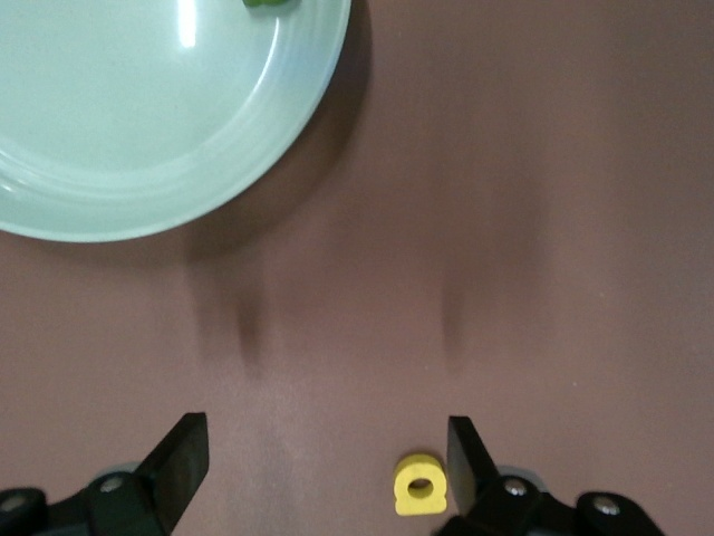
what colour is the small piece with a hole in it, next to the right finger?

bright yellow

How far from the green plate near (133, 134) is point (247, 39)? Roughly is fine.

6 cm

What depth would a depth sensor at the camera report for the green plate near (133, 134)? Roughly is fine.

18 cm

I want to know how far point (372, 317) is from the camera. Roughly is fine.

19 cm

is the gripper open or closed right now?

open

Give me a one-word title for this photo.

Tabletop

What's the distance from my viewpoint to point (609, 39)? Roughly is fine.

19 cm

